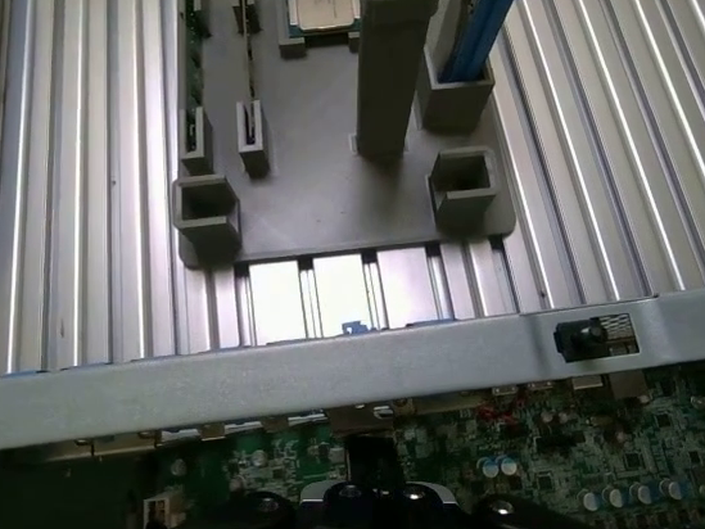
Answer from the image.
Query: Which is the more distant of the motherboard near (x=588, y=460) and the case wall near (x=307, y=366)?
Result: The motherboard.
Query: Which is the more distant of point (x=136, y=528) and the grey fixture near (x=331, y=163)?
Result: The grey fixture near (x=331, y=163).
Query: Which is the more distant of point (x=486, y=410) and point (x=247, y=154)?
Result: Point (x=247, y=154).
Query: Which is the more distant of point (x=584, y=279) and point (x=9, y=519)?
Result: Point (x=584, y=279).
Query: Give the depth of point (x=43, y=140) relative to the camera.
Result: Approx. 0.334 meters.
